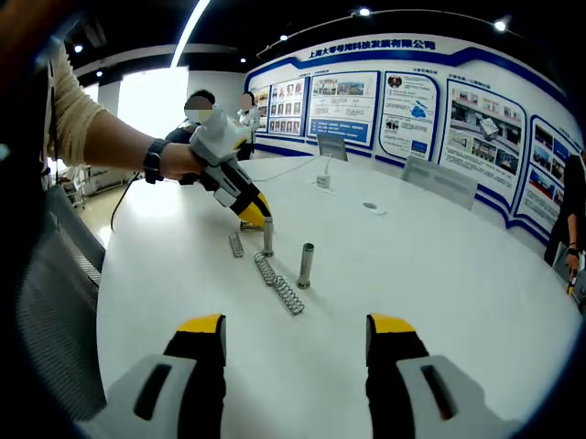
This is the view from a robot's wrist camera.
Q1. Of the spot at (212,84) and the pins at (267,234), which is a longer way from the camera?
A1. the spot at (212,84)

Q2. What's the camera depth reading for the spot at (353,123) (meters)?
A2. 2.128 meters

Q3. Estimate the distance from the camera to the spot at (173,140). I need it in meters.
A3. 0.793 meters

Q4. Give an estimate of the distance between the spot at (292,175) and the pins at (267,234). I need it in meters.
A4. 0.484 meters

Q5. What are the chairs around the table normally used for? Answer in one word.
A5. Sitting

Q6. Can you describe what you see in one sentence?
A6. I see a white table with metal springs and upright metal cylinders on it, a person's arm holding a gripper device over them, and a wall of blue-and-white display panels behind.

